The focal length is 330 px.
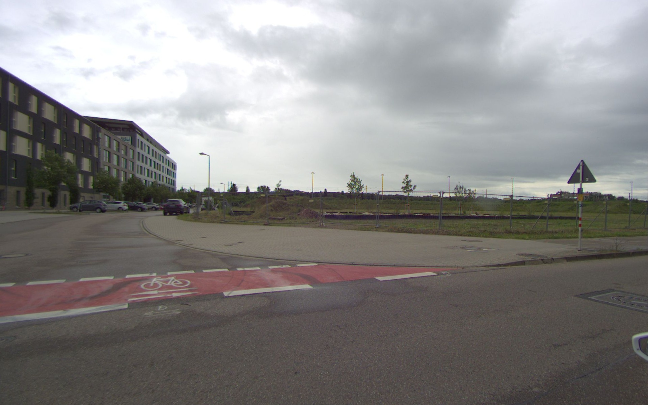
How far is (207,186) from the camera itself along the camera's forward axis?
4268 cm

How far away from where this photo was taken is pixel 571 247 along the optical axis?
10.4 metres

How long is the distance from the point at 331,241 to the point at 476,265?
16.4 feet

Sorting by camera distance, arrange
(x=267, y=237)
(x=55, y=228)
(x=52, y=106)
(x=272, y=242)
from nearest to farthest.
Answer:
(x=272, y=242)
(x=267, y=237)
(x=55, y=228)
(x=52, y=106)

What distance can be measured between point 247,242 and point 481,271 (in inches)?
280

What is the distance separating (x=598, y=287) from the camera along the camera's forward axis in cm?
602

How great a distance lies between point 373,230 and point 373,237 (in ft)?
11.0

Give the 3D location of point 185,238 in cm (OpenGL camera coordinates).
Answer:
(-554, -127, -1309)

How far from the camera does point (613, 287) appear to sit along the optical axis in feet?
19.5

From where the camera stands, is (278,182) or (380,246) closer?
(380,246)

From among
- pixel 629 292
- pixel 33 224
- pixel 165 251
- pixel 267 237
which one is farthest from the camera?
pixel 33 224

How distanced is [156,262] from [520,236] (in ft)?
44.6

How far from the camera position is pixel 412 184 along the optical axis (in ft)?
158

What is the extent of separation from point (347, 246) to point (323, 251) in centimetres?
130

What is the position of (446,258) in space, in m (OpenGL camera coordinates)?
(3.05, -1.30, -8.43)

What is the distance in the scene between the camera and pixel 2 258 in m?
7.51

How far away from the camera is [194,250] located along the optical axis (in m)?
9.57

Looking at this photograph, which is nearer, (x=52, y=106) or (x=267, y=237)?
(x=267, y=237)

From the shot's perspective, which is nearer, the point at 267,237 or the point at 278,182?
the point at 267,237

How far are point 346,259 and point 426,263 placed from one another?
1903 mm

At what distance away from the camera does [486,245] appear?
10.6m

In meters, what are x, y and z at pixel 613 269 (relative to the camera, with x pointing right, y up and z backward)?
(6.57, -1.42, -7.60)

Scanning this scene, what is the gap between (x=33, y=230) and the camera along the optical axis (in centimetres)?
1439
